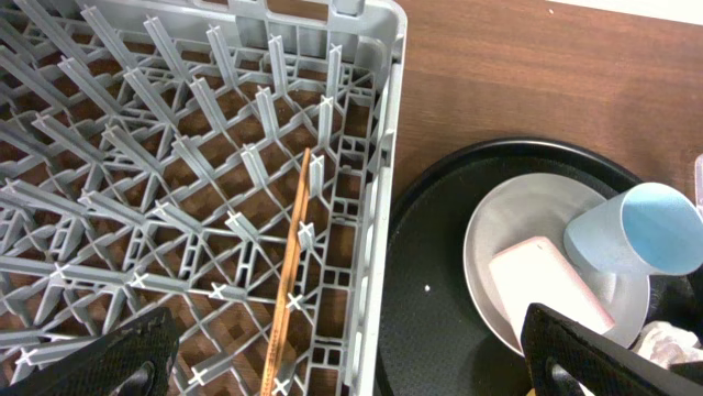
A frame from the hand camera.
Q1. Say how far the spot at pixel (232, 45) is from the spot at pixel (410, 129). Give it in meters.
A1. ~0.215 meters

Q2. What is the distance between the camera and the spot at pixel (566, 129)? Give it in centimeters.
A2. ~42.1 centimeters

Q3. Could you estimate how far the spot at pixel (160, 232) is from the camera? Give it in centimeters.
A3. ~33.1 centimeters

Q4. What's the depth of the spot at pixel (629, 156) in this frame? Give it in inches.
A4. ~16.5 inches

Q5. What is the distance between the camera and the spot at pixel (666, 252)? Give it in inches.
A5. ~11.7 inches

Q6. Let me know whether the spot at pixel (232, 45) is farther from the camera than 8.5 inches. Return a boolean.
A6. true

